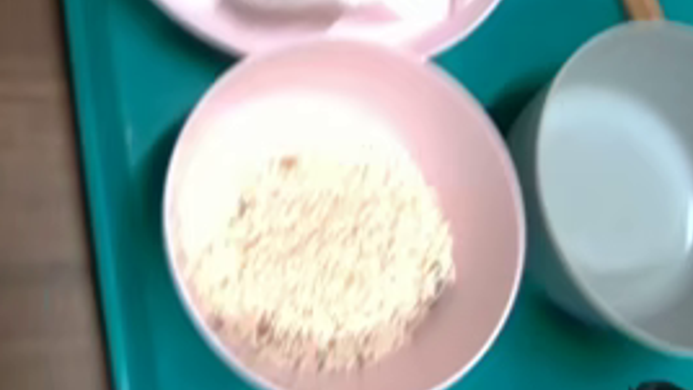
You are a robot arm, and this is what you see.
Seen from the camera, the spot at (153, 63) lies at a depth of 30cm.
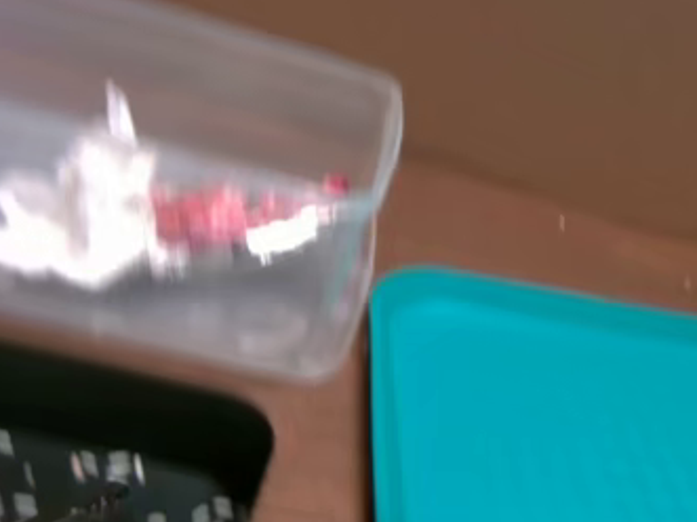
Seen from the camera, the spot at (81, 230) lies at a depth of 32cm.
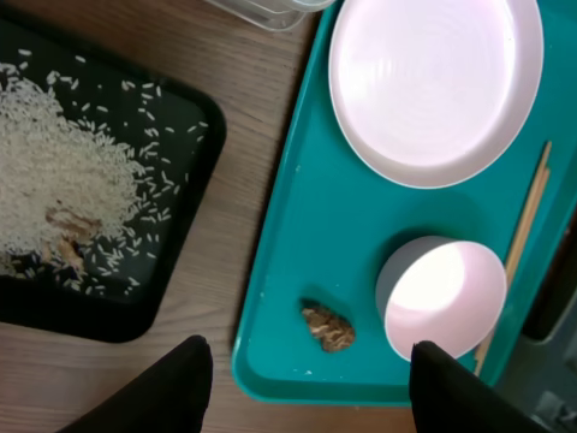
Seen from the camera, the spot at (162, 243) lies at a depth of 30cm.
